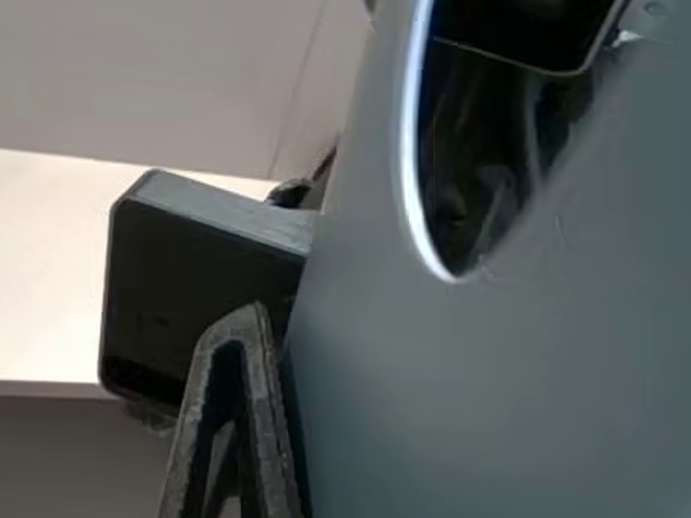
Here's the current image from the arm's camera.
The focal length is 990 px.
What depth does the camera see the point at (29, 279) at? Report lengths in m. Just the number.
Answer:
0.99
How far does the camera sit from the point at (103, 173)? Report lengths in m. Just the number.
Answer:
1.24
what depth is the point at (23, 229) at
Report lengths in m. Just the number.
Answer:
1.06
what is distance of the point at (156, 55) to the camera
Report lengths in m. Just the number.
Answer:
1.20
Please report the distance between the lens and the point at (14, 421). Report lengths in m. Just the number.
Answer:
1.27
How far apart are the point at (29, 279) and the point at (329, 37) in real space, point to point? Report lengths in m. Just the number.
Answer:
0.51
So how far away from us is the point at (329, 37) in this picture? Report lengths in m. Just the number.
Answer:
1.27
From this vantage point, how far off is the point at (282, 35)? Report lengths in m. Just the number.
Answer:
1.25
